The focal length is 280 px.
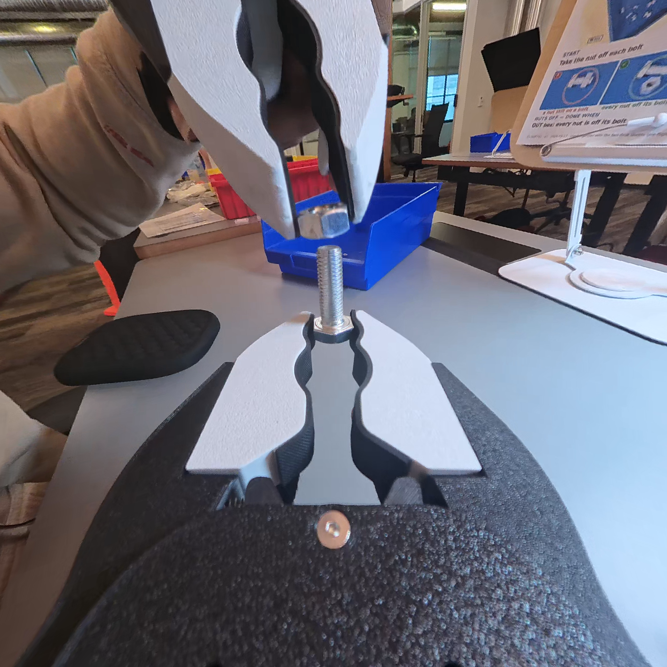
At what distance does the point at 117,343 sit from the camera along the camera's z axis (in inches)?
13.69

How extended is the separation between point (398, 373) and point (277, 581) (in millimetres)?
61

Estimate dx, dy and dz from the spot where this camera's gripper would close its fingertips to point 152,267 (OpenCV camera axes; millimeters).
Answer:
(-407, -140, 484)

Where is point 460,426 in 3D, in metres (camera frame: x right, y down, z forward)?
(0.033, 0.024, 0.073)

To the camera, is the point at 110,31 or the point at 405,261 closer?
the point at 110,31

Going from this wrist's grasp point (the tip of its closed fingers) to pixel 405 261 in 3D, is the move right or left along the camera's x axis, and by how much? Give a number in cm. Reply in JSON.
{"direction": "right", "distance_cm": 13.2}

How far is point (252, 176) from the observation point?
0.088 meters

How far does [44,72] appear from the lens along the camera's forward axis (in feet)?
14.518

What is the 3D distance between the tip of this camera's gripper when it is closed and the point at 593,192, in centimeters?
468.2

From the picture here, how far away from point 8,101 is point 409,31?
655.1 centimetres

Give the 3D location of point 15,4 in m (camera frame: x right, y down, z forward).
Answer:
(-3.974, -4.113, 3.501)

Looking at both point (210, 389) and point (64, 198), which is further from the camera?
point (64, 198)

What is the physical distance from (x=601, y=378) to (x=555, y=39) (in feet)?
1.289

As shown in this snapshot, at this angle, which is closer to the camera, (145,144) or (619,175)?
(145,144)

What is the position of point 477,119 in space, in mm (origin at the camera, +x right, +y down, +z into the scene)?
(2291, -3407, 4452)

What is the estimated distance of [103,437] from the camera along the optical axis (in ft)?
0.842

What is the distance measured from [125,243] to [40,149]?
887mm

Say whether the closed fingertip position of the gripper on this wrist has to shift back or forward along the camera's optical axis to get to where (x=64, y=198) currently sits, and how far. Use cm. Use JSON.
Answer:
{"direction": "forward", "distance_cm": 7.7}

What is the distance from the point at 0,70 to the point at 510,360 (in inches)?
301.31

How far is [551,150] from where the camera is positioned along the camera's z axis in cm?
32.5

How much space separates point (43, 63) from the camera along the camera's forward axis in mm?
4370

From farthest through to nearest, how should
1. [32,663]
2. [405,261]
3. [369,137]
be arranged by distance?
1. [405,261]
2. [369,137]
3. [32,663]

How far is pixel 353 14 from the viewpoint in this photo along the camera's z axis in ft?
0.296

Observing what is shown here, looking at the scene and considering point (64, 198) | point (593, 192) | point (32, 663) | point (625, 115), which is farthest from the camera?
point (593, 192)

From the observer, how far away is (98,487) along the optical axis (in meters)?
0.218

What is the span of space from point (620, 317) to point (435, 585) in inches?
16.09

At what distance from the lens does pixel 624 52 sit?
278mm
